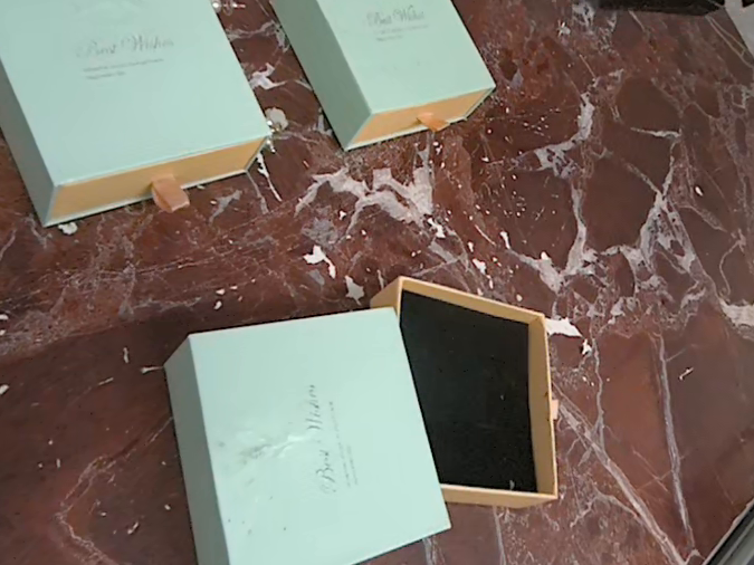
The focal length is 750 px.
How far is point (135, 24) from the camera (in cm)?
31.6
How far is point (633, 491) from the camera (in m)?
0.43
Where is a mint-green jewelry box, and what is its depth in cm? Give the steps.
Pixel: (313, 487)
Opposite edges: (184, 476), (425, 434)
Size in pixels = sqrt((425 - 184)^2 + (476 - 434)^2) = 245 px
Physical size: about 9.6 cm
Depth = focal length * physical size / size in pixels = 750 * 9.6 / 245 = 29.4 cm
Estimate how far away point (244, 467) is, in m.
0.27
